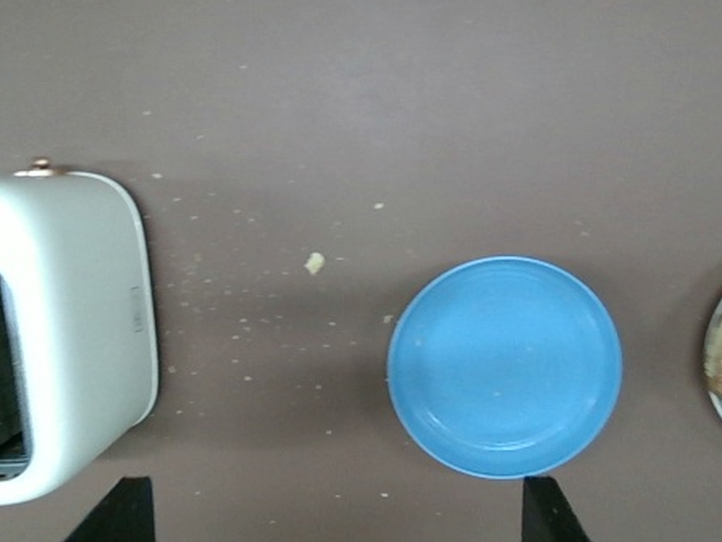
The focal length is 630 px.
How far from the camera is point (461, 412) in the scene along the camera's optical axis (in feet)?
1.84

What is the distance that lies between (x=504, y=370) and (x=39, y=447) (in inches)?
14.39

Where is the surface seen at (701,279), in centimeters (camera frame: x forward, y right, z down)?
(53.5, 29.8, 0.8)

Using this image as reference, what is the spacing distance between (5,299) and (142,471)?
0.834ft

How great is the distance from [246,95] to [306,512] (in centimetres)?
38.4

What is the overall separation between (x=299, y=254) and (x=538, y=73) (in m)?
0.26

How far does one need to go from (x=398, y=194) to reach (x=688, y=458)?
35.7 cm

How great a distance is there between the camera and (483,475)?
55.2 cm

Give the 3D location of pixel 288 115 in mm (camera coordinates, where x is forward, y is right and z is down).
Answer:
(535, -62, -134)

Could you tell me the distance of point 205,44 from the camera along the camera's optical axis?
52.9cm

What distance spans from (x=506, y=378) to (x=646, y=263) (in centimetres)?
15.8

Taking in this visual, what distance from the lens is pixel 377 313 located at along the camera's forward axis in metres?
0.56

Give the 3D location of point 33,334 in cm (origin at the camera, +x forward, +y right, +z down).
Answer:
(41.1, -21.2, 4.1)

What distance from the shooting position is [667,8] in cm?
50.1

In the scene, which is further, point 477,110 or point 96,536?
point 477,110

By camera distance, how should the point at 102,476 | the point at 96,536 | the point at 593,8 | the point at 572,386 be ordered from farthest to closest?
the point at 102,476 → the point at 572,386 → the point at 593,8 → the point at 96,536

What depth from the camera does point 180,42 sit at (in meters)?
0.53

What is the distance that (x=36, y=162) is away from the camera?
54.5 centimetres

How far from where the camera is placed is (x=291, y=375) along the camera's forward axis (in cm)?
57.3

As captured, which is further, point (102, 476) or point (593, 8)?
point (102, 476)

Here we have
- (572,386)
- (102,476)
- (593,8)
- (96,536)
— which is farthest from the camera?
(102,476)

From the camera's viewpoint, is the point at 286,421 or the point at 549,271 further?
the point at 286,421

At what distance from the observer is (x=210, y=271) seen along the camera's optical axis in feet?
1.84
